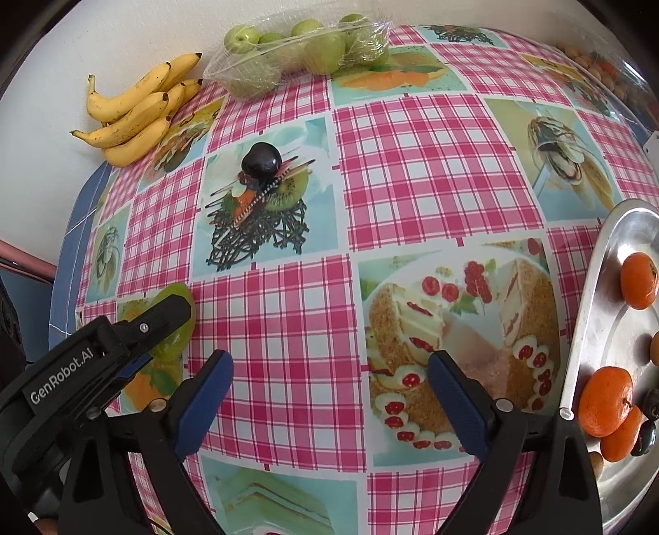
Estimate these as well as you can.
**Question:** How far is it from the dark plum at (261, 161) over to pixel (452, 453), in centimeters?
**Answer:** 21.4

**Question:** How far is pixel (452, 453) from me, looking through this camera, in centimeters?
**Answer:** 10.1

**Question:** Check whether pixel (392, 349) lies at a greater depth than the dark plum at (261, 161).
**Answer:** No

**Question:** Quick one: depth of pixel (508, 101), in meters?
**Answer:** 0.129

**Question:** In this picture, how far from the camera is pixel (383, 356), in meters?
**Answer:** 0.125

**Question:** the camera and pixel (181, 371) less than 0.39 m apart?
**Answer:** Yes

